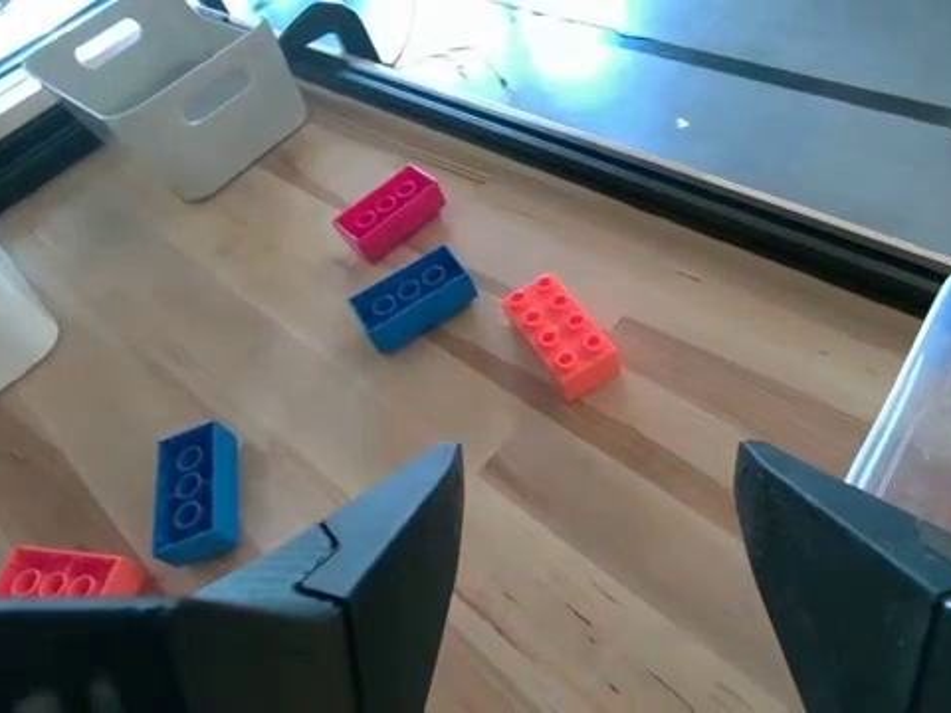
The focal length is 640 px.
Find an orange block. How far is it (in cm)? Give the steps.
Position in the image: (569, 343)
Endpoints: (537, 353), (587, 317)
Span in the image = sqrt((587 - 537)^2 + (353 - 317)^2) = 62 px
Physical span: about 3.1 cm
Distance = focal length * physical span / span in the image = 640 * 3.1 / 62 = 32.0 cm
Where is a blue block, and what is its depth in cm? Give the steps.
Position in the image: (424, 294)
Endpoints: (365, 328), (464, 270)
Span in the image = sqrt((464 - 365)^2 + (328 - 270)^2) = 115 px
Physical span: about 6.4 cm
Distance = focal length * physical span / span in the image = 640 * 6.4 / 115 = 35.6 cm
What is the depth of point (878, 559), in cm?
6.7
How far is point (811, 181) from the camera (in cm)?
157.6
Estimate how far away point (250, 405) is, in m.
0.362
